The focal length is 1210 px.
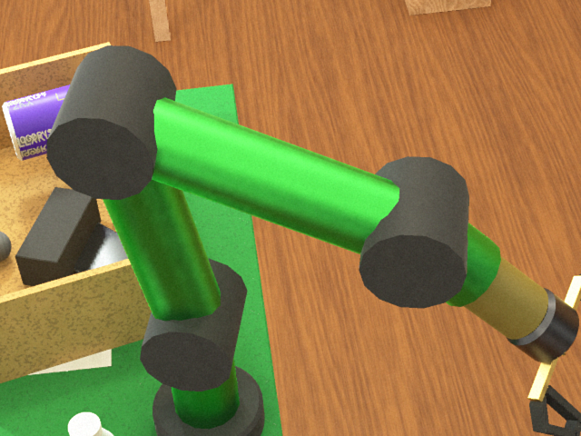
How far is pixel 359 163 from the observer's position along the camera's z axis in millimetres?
2925

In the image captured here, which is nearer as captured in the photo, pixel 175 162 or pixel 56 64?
pixel 175 162

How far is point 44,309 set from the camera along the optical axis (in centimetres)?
127.8

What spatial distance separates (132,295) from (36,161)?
0.358 metres

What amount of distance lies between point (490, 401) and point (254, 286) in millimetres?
1114

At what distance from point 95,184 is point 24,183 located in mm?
602

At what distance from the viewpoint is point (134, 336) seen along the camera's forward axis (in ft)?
4.445

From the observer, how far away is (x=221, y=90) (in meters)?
1.682

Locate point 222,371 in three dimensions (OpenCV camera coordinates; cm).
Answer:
(-6.3, 14.3, 113.4)

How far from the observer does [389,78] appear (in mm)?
3159

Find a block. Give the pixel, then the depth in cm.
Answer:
(57,237), 141.2 cm

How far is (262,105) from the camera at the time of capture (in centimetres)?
310.4

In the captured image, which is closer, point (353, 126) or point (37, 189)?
point (37, 189)

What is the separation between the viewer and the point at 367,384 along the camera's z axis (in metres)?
2.442

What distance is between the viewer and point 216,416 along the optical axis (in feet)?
3.991

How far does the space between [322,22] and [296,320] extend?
1091mm

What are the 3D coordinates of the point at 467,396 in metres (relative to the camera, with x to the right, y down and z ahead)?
(0.352, 0.354, 2.409)

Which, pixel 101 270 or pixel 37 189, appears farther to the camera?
pixel 37 189
